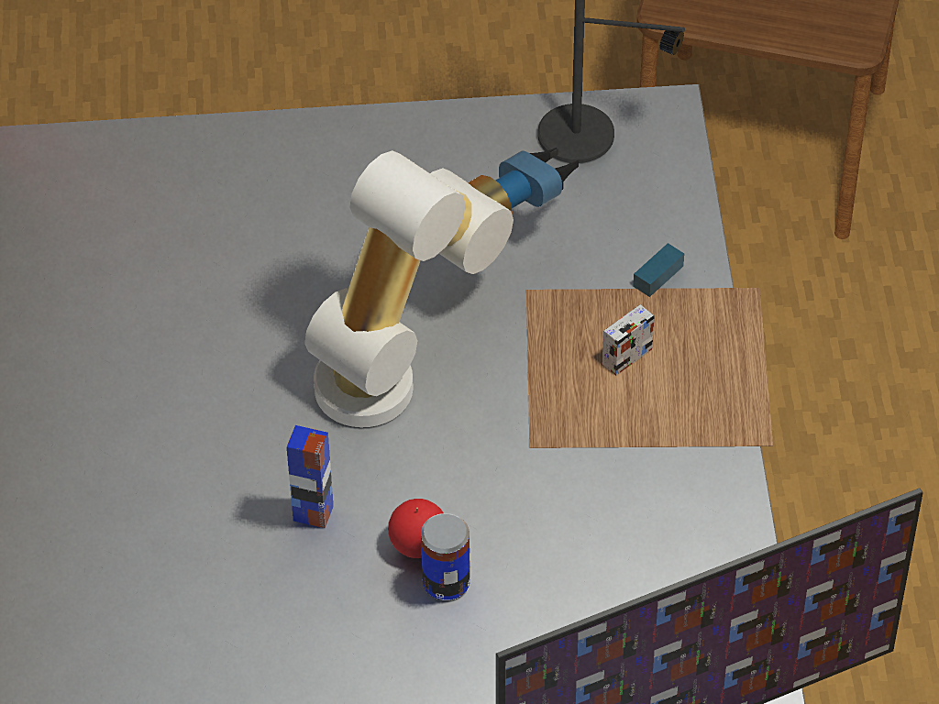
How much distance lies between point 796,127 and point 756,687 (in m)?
2.05

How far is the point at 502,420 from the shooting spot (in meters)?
4.33

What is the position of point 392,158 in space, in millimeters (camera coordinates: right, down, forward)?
(-108, -270, 4164)

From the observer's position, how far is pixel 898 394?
5302mm

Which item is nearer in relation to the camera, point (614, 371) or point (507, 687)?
point (507, 687)

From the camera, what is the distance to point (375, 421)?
4.32m

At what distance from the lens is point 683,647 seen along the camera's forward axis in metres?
3.70

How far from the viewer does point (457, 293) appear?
14.716 feet

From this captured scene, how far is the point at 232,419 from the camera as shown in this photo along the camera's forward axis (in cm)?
434.0

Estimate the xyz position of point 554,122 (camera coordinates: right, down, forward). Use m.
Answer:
(0.133, -0.360, 4.686)

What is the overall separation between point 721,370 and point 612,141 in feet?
1.55

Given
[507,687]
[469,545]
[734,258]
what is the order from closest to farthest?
1. [507,687]
2. [469,545]
3. [734,258]

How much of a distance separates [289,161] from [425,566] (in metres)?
0.84

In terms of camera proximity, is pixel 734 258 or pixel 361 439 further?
pixel 734 258

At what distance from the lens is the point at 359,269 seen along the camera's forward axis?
13.798ft

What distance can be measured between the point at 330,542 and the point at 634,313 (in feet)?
1.85

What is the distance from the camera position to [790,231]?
554.4 centimetres
